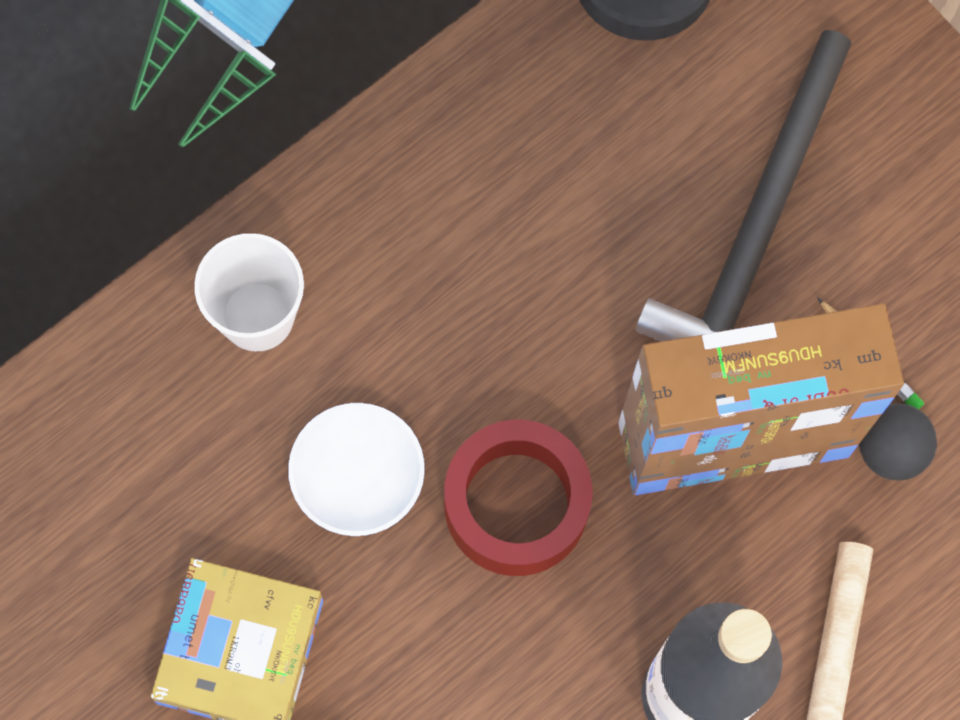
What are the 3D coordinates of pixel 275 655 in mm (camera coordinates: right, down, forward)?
(-145, 209, 1641)

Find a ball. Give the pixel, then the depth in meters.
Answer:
[899,443], 1.678 meters

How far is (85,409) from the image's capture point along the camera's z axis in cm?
173.2

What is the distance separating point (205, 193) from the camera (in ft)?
7.52

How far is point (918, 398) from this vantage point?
1.73 m

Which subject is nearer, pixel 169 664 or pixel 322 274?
pixel 169 664

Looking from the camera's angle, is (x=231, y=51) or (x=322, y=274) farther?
(x=231, y=51)

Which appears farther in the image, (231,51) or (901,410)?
(231,51)

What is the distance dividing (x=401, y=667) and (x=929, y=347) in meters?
0.47

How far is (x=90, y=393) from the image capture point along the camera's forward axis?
5.693 ft

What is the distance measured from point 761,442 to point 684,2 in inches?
14.79

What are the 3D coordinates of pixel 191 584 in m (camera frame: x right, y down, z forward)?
(-0.206, 0.160, 1.654)

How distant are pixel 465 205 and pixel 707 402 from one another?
34.1cm

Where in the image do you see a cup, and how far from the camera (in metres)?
[250,290], 1.754 metres

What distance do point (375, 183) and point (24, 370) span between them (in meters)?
0.30

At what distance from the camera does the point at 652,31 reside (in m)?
1.80

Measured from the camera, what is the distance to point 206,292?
169.6 centimetres

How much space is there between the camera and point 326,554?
5.597 feet

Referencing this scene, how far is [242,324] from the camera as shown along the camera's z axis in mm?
1747
